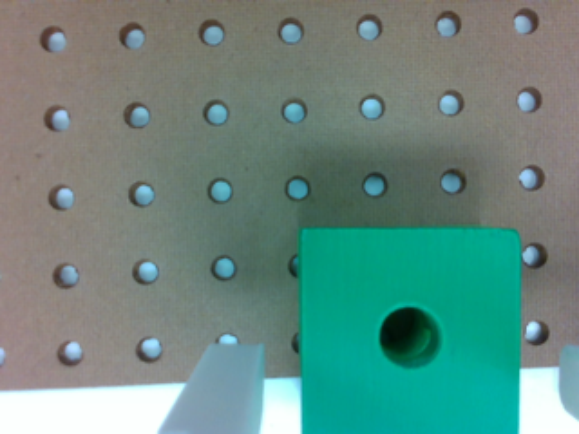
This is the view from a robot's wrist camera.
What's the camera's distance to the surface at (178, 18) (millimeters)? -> The camera is 175 millimeters from the surface at (178, 18).
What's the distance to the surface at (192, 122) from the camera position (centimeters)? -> Maybe 17.5 centimeters.
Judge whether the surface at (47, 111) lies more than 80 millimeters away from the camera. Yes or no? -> yes
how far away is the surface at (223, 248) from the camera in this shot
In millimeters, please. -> About 175 millimeters from the camera.
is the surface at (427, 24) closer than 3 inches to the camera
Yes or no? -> no
